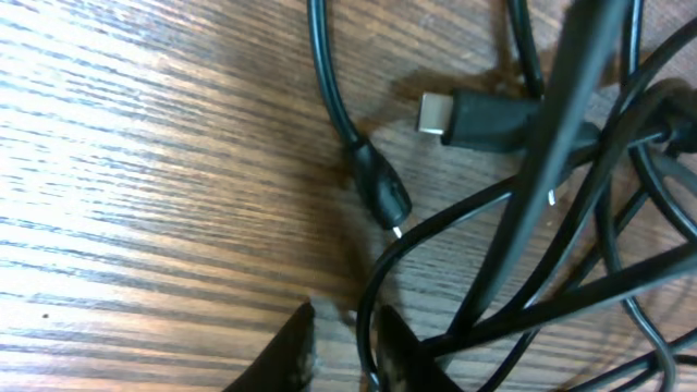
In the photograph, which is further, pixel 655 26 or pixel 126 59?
pixel 655 26

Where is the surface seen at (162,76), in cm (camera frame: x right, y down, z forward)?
(-3.3, -2.2, 6.3)

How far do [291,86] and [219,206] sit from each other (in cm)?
3.0

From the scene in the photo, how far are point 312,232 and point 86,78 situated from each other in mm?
52

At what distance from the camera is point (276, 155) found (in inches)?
2.94

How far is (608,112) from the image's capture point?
0.088 m

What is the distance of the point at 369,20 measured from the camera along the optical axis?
68mm

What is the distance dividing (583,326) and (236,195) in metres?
0.137

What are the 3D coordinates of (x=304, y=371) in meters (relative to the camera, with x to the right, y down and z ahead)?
(-0.009, 0.037, 0.075)

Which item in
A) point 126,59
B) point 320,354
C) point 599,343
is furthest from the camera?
point 599,343

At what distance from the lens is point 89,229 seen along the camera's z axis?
7.1 cm

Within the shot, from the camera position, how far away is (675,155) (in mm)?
94

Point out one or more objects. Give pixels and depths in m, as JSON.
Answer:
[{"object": "flat plug", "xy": [479, 118], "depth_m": 0.075}, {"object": "round plug", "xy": [381, 191], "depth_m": 0.079}]

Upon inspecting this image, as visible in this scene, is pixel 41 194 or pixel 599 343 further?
pixel 599 343

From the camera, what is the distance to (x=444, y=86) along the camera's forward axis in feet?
0.254

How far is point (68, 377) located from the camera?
8.6cm

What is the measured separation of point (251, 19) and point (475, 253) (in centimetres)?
8.2

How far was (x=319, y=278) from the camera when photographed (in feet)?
0.300
